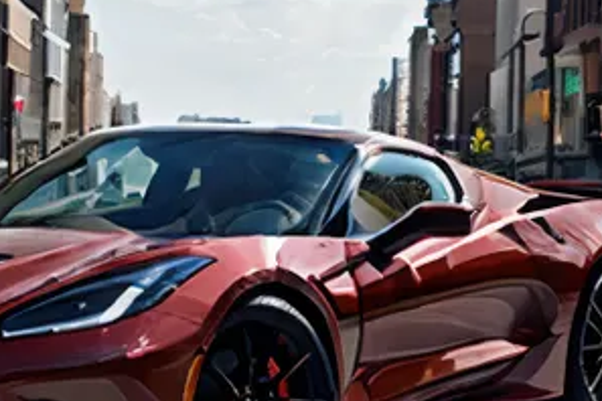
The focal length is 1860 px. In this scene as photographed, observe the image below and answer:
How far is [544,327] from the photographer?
7806 millimetres

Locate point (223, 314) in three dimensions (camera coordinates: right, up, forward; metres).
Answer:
(-0.24, -0.35, 5.70)

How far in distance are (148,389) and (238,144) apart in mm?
1745

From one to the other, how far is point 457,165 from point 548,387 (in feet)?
3.32

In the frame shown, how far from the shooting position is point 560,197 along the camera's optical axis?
8.46m

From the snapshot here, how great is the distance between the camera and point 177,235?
20.3 ft

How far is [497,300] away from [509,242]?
0.28 meters

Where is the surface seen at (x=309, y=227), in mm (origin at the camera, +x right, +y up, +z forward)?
(28, -95, 6483)

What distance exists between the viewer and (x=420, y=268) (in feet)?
22.5

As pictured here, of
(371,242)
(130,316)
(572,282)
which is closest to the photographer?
(130,316)

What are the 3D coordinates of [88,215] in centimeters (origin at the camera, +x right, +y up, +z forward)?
(-75, -5, 656)

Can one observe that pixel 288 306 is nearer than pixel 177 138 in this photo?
Yes

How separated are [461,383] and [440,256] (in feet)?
1.75

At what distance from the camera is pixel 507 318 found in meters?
7.54

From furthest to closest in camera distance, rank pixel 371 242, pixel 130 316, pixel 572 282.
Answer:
pixel 572 282
pixel 371 242
pixel 130 316

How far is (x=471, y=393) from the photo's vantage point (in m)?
7.31

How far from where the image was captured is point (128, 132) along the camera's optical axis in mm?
7339

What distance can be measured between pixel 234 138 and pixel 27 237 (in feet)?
3.85

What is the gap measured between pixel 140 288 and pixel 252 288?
419 millimetres

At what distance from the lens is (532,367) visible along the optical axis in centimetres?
774

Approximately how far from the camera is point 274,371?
236 inches
